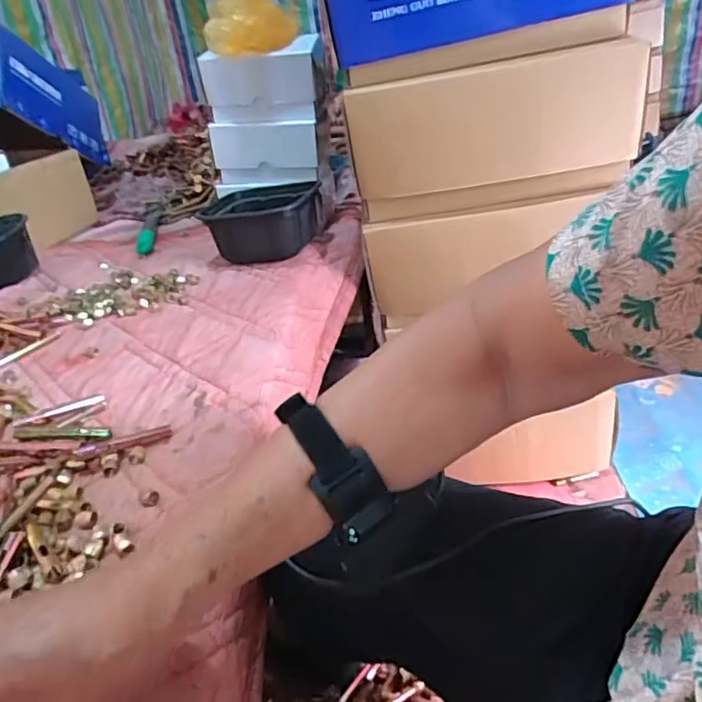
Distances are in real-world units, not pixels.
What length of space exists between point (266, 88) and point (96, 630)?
2.538ft

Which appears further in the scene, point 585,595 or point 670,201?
point 585,595

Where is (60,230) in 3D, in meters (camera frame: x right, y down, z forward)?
(-0.546, -0.228, 1.075)

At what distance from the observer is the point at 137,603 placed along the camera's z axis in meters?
0.287

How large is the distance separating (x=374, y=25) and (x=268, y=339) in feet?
1.378

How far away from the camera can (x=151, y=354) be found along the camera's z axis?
0.670 meters

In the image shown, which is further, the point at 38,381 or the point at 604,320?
the point at 38,381

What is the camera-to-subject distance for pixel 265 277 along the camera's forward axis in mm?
793

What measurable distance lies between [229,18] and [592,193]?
556 mm

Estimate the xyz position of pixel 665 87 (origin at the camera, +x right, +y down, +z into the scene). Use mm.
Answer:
(1273, -1069, 2258)

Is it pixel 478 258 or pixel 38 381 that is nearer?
pixel 38 381

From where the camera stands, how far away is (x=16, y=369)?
0.668m

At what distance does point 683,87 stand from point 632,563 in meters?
2.488

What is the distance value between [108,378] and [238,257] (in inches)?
11.30

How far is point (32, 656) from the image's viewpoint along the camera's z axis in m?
0.266

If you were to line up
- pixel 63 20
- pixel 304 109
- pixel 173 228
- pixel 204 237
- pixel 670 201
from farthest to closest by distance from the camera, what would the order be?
pixel 63 20 → pixel 173 228 → pixel 204 237 → pixel 304 109 → pixel 670 201

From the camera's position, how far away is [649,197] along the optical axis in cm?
24.2

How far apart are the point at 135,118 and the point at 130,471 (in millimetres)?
1877

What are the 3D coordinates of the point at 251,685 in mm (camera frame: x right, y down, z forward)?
(-73, 245, 429)

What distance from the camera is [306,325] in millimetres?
749

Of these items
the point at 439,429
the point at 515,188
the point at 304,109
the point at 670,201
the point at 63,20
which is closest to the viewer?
the point at 670,201

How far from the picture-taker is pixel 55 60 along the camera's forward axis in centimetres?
162.3

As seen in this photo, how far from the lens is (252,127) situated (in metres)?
0.879
